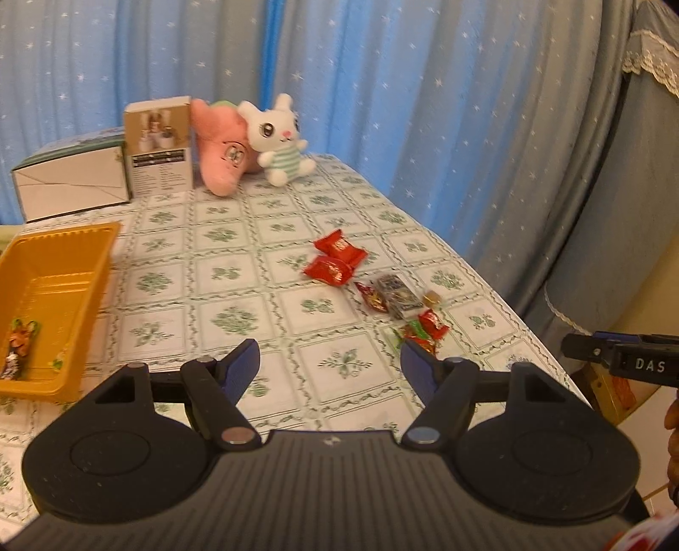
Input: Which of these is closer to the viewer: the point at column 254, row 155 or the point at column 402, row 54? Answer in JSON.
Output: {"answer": "point at column 254, row 155"}
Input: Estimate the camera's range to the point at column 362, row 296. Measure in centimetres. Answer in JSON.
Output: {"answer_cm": 37.4}
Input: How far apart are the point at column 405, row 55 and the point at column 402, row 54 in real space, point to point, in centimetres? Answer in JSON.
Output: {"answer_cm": 0.7}
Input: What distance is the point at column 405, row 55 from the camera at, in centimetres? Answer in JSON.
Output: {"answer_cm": 72.8}
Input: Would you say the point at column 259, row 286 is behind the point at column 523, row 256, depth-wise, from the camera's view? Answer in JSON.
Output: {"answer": false}
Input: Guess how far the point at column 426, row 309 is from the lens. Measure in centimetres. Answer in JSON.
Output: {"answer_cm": 37.7}
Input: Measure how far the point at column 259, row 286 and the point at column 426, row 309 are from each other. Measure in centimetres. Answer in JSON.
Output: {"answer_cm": 21.2}
